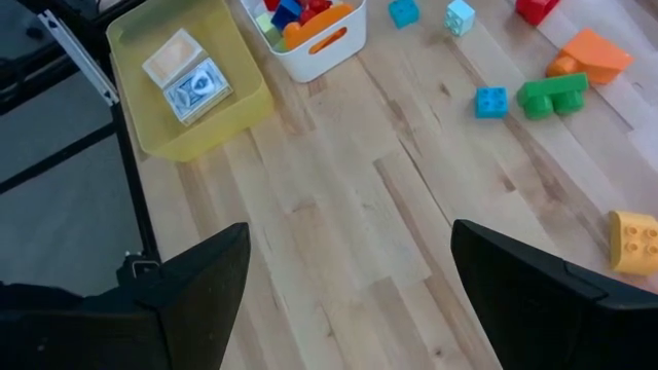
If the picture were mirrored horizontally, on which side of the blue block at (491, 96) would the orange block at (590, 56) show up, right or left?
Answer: left
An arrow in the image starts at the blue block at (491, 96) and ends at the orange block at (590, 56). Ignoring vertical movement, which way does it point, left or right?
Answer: right
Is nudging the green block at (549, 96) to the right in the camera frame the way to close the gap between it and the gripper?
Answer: no
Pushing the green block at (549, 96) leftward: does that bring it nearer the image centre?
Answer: yes
